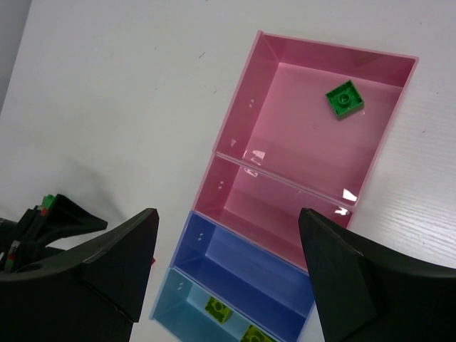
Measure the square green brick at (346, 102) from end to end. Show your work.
True span ≈ 3.5 cm
Endpoints: (337, 87), (352, 112)
Apparent span = √((352 − 337)² + (112 − 87)²) = 29 px
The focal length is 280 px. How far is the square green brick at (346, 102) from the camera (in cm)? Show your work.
Distance = focal length × true span ÷ apparent span = 280 × 3.5 ÷ 29 = 33.8 cm
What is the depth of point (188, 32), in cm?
45.5
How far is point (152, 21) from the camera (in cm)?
49.2
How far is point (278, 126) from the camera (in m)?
0.371
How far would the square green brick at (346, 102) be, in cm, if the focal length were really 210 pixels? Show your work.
Distance = focal length × true span ÷ apparent span = 210 × 3.5 ÷ 29 = 25.3 cm
